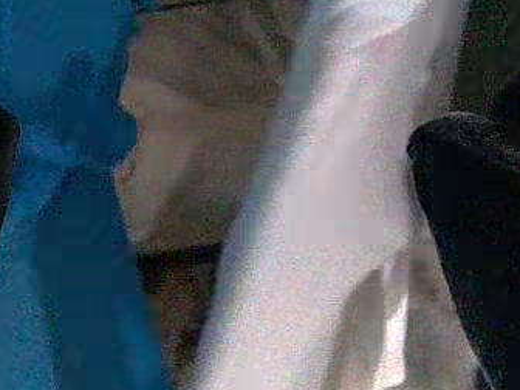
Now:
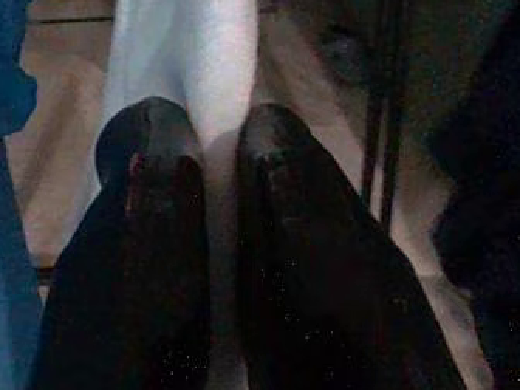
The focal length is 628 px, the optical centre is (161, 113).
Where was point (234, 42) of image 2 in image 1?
moved
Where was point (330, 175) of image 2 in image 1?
on the gripper
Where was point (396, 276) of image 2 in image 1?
on the gripper
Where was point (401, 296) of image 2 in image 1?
on the gripper
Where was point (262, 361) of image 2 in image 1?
on the gripper
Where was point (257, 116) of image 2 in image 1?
on the gripper
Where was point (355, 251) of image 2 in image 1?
on the gripper
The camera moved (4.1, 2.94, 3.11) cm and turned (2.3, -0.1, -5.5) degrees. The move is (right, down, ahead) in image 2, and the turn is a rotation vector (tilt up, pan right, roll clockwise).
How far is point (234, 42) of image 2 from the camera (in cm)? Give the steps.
In image 1: it moved, so can't triangulate
Depth ≈ 9.2 cm
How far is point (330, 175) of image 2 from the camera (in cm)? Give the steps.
In image 1: it moves with the camera, so can't triangulate
Depth ≈ 7.4 cm
